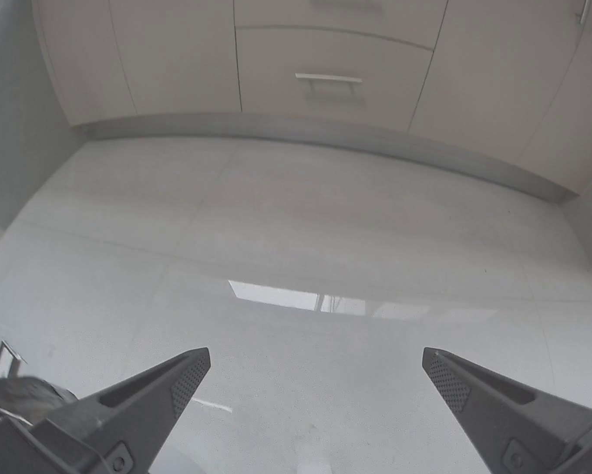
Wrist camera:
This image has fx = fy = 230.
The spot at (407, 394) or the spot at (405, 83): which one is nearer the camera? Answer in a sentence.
The spot at (407, 394) is nearer the lens.
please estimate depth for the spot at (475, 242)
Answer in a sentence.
I'd estimate 449 mm.
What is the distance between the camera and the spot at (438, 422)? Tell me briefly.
Somewhere near 234 mm.
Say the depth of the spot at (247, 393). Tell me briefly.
274 mm, roughly.
